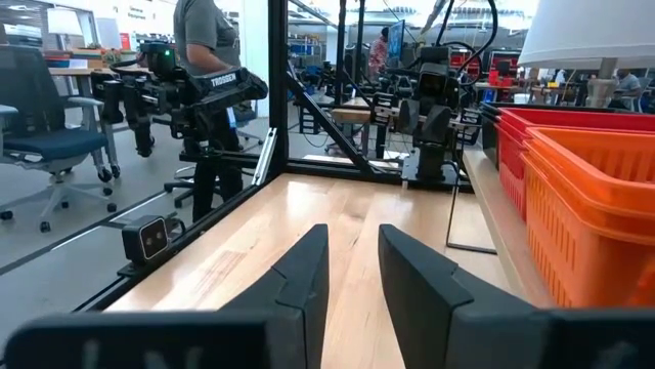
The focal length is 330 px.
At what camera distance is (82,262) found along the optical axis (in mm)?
1697

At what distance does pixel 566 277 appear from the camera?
140mm

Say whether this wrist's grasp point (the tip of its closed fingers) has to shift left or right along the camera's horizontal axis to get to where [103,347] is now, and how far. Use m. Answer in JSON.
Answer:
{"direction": "left", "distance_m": 0.034}

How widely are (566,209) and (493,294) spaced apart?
100 mm

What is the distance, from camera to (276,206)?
0.644 meters

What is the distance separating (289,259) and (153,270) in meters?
0.431

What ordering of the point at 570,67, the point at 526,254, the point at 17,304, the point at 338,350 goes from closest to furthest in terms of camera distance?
1. the point at 526,254
2. the point at 338,350
3. the point at 570,67
4. the point at 17,304

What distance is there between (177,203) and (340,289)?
2.214m

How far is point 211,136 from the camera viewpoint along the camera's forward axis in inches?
32.85

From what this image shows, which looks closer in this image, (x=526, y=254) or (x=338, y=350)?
(x=526, y=254)

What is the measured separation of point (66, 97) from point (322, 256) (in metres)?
2.506

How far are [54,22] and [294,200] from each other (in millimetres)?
3554

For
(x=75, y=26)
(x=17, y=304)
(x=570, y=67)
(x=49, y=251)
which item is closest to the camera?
(x=570, y=67)

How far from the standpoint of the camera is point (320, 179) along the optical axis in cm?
80.1

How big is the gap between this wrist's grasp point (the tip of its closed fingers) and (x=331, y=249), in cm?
40.0

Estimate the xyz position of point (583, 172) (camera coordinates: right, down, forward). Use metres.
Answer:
(0.097, -0.005, 0.125)

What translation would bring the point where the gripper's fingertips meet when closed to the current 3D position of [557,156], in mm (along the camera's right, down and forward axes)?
(96, -32, 44)

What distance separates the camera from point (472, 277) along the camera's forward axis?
0.072 m

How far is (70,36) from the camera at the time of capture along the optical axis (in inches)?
118.19

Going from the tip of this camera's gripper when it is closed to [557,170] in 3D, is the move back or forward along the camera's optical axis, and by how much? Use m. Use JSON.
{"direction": "forward", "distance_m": 0.038}

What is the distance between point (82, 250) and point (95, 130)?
785 mm

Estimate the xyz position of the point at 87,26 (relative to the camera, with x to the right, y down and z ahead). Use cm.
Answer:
(-226.1, -150.2, 310.7)

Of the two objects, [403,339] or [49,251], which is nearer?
[403,339]

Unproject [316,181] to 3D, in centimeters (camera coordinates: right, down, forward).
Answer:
(-2.4, -0.8, 78.4)

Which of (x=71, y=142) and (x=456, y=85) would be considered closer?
(x=456, y=85)

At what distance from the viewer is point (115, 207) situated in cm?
225.1

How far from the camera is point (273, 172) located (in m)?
0.801
